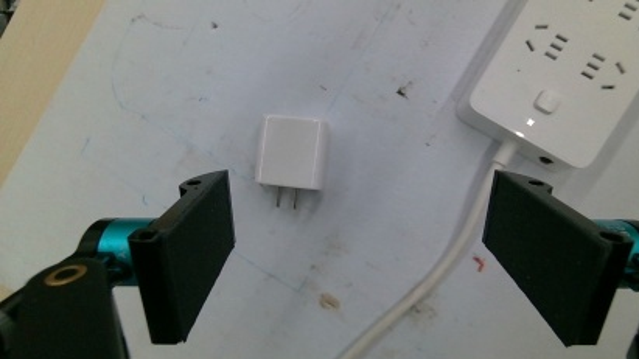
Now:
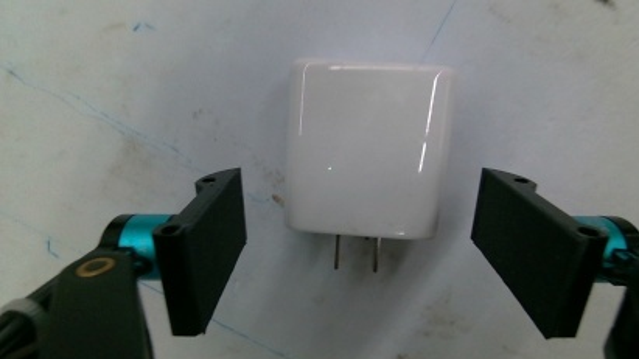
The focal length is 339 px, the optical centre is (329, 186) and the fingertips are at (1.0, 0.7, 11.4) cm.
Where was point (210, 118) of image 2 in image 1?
[228, 140]
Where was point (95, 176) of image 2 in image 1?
[171, 164]
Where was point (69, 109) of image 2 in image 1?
[165, 133]
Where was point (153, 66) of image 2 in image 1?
[205, 116]
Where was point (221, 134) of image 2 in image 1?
[232, 147]
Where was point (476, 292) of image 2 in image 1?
[352, 231]
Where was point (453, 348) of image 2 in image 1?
[340, 262]
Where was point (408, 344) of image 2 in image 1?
[316, 258]
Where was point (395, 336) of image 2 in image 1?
[310, 253]
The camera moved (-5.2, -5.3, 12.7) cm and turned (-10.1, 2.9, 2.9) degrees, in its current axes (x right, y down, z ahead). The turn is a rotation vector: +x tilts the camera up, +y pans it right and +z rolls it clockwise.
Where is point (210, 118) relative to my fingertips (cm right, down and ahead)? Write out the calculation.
Match in image 1: (228, 140)
Lens distortion: small, but the parallax is too slight for a reliable depth
Depth by eye ≈ 12.1 cm
Right of the camera = (x − centre x) × depth / focal length = (210 − 329) × 12.1 / 339 = -4.2 cm
Down from the camera = (y − centre y) × depth / focal length = (118 − 186) × 12.1 / 339 = -2.4 cm
From the fingertips = (right, down, depth) − fingertips = (-4.2, -2.4, 12.1) − (1.0, 0.7, 11.4) = (-5.2, -3.1, 0.7) cm
Between the fingers? no
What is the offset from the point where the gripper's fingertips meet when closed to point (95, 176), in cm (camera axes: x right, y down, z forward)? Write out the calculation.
Match in image 1: (171, 164)
Lens distortion: small
Corrected for the turn = (171, 164) rotated by (10.1, -2.9, -2.9) degrees = (143, 110)
Disparity in y = 110 − 176 = -66 px
Pixels from centre = 110 − 186 = -76 px
Depth = (focal length × move down − pixels from centre × move ahead) / disparity = (339 × (-5.3) − (-76) × 12.7) / (-66) = (-1796.7 − (-965.2)) / (-66) = -831.5 / (-66) = 12.6 cm
Right of the camera = (x − centre x) × depth / focal length = (95 − 329) × 12.6 / 339 = -8.7 cm
Down from the camera = (y − centre y) × depth / focal length = (176 − 186) × 12.6 / 339 = -0.4 cm
From the fingertips = (right, down, depth) − fingertips = (-8.7, -0.4, 12.6) − (1.0, 0.7, 11.4) = (-9.7, -1.1, 1.2) cm
Between the fingers? no
